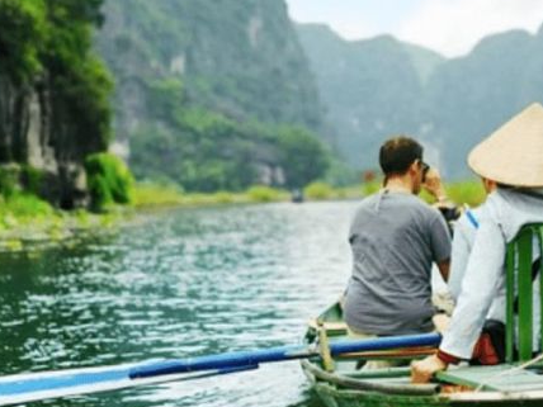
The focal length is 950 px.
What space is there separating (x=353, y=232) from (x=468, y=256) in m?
1.08

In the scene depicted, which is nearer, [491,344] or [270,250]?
[491,344]

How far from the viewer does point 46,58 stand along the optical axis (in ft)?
122

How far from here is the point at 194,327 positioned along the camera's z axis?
1026 centimetres

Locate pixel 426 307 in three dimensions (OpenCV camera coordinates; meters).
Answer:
(0.98, 0.65, 6.06)

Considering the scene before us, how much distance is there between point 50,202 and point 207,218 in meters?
8.85

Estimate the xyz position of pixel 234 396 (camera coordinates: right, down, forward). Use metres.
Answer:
(-0.28, 1.44, 7.13)

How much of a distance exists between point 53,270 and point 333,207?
46.1m

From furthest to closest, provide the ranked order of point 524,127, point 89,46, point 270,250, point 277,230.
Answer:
point 89,46 → point 277,230 → point 270,250 → point 524,127

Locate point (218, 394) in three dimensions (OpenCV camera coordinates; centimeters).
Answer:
(-40, 144, 718)

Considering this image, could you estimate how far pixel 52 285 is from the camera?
13.9 metres

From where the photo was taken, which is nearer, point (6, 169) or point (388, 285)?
point (388, 285)

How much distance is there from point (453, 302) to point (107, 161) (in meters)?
37.9

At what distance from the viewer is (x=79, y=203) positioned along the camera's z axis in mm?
40713

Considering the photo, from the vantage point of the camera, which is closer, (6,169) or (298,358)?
(298,358)

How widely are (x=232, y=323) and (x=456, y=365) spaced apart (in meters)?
5.79

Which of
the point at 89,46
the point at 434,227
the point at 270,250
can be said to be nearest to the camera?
the point at 434,227

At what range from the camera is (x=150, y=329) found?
10.2 meters

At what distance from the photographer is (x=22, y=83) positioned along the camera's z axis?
33663 millimetres

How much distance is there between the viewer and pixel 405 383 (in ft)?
16.9

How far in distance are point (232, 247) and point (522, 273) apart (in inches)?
732

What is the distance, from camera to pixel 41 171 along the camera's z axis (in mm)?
35660

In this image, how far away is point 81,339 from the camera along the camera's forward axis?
9.48m
